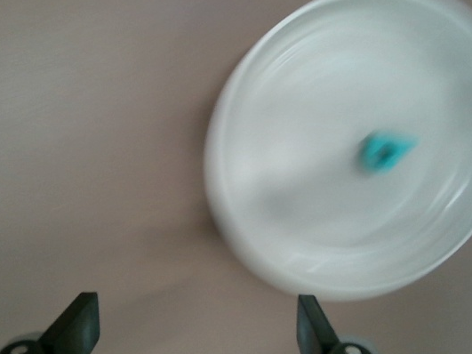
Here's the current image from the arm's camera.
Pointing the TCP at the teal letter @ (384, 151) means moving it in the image up.
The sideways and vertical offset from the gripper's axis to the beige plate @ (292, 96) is 2.2 in right and 4.1 in up.
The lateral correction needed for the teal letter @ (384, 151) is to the right.
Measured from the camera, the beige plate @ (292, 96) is 8.8 in away.
